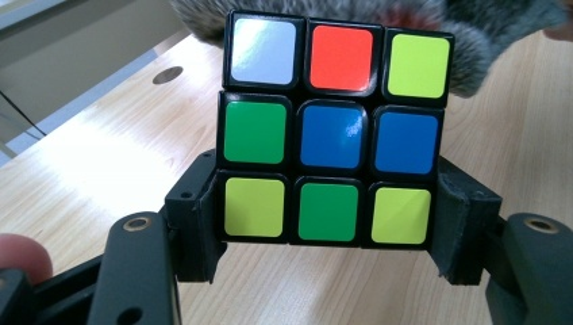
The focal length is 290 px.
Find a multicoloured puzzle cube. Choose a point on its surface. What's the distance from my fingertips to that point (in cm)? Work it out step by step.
Where the fingertips would meet: pixel (312, 179), depth ≈ 11.2 cm
Multicoloured puzzle cube: pixel (333, 98), depth ≈ 8.2 cm
Ahead = object depth − fingertip depth = 8.2 − 11.2 = -3.0 cm
Right of the fingertips ≈ 0.3 cm
Down from the fingertips ≈ -2.4 cm
Total distance = √(ahead² + right² + down²) = √((-3.0)² + 0.3² + (-2.4)²) = 3.9 cm
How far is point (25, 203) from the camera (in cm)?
30.1
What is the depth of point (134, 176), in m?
0.286
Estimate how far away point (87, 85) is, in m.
1.400
